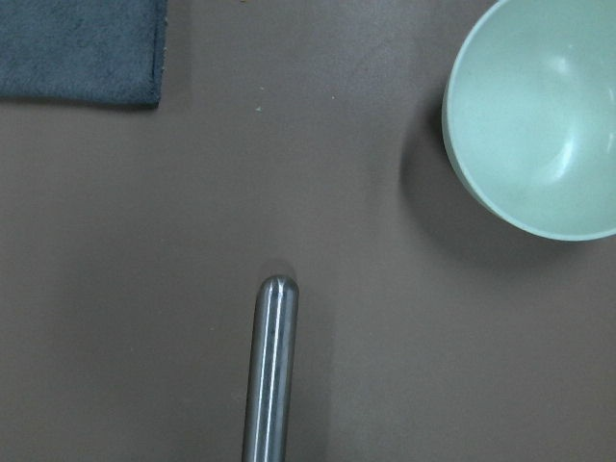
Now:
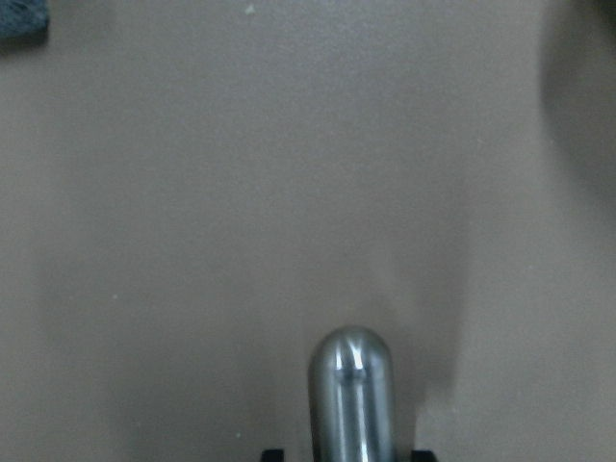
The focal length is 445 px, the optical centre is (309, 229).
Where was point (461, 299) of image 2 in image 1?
[345, 274]
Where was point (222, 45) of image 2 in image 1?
[242, 124]
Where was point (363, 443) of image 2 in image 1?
[276, 333]
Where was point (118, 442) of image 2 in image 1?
[147, 321]
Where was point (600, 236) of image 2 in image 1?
[424, 252]
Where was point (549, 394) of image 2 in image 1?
[387, 337]
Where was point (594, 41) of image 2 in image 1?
[430, 151]
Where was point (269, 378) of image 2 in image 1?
[235, 299]
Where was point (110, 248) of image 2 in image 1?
[165, 215]
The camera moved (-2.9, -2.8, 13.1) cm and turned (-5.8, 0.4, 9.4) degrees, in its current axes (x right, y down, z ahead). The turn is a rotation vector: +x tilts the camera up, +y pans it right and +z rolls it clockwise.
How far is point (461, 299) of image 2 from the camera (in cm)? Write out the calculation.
Same point in image 1: (345, 274)
Lens distortion: small
With the camera's turn undone = (345, 274) rotated by (5.8, -0.4, -9.4) degrees = (345, 223)
Disparity in x = 345 - 461 = -116 px
Pixels from centre = 345 - 309 = 36 px
Depth = (focal length × move right - pixels from centre × move ahead) / disparity = (445 × (-2.9) - 36 × 13.1) / (-116) = (-1290.5 - 471.6) / (-116) = -1762.1 / (-116) = 15.2 cm
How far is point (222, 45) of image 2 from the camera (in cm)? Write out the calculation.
Same point in image 1: (242, 124)
Lens distortion: small
With the camera's turn undone = (242, 124) rotated by (5.8, -0.4, -9.4) degrees = (216, 88)
Disparity in y = 88 - 45 = 43 px
Pixels from centre = 88 - 229 = -141 px
Depth = (focal length × move down - pixels from centre × move ahead) / disparity = (445 × (-2.8) - (-141) × 13.1) / 43 = (-1246 - (-1847.1)) / 43 = 601.1 / 43 = 14.0 cm
